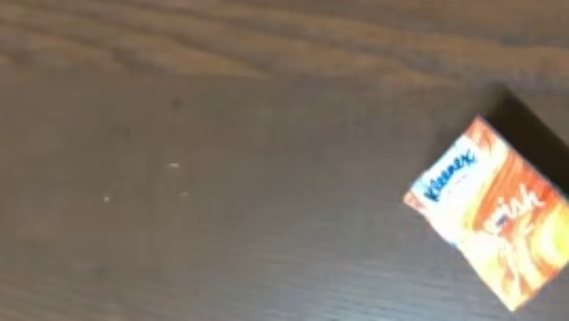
From the viewpoint, point (57, 133) is farther than point (276, 154) by approximately 6.5 centimeters.
Point (425, 263) has a depth from the camera of 33.5 centimeters.
Along the camera's viewing axis, point (519, 19) is 32.0 centimeters out.
The depth of point (30, 246) is 44.5 centimeters.
From the viewpoint of this photo, point (406, 74) is 34.2 centimeters away.
In this image, the depth of point (217, 99) is roughly 38.8 centimeters.
Point (276, 154) lies at a distance from point (519, 19) of about 14.0 centimeters.
As the crow flies, point (30, 246) to point (425, 263) is 25.9 centimeters.
